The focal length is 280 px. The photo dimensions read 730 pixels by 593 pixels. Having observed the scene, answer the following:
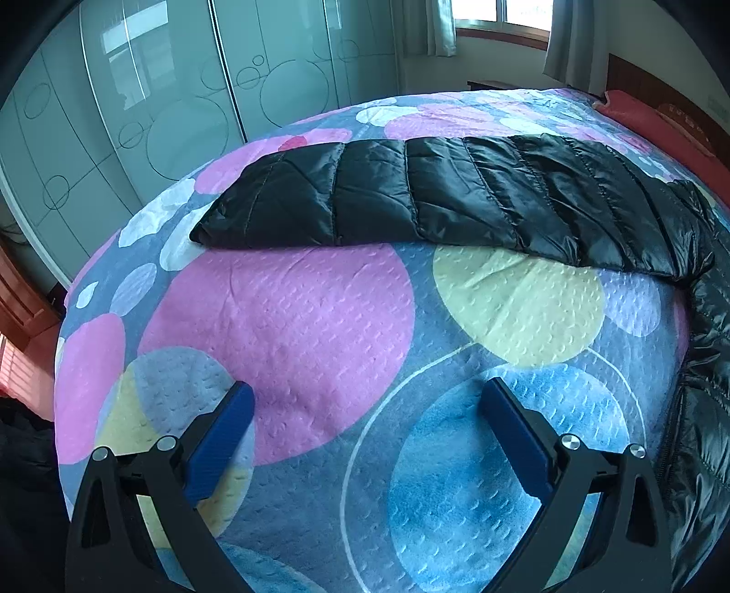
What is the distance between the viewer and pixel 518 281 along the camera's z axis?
0.138 metres

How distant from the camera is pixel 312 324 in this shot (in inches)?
5.14

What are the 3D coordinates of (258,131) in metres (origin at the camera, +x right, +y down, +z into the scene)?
(-0.694, -1.089, 1.387)

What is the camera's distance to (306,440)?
0.098m

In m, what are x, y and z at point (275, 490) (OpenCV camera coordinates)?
(-0.036, 0.070, 0.085)

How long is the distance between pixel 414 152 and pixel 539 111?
21.41 inches

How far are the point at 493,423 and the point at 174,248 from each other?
23.4 centimetres

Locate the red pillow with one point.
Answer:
(658,123)

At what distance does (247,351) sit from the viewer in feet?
0.403

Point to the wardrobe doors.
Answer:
[151,105]

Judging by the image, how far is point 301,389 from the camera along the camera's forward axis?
11.1 cm

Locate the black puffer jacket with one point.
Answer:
(456,201)

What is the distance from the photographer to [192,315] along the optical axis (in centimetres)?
13.6

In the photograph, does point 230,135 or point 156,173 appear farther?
point 230,135

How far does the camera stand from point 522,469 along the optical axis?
0.069 meters

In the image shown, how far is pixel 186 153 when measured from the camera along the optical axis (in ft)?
3.789

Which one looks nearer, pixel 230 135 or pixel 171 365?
pixel 171 365

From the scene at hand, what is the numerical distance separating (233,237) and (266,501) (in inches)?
5.95

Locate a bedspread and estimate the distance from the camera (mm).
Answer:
(292, 319), 133 mm

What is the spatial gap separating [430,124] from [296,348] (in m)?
0.315

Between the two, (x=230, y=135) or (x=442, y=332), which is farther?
(x=230, y=135)
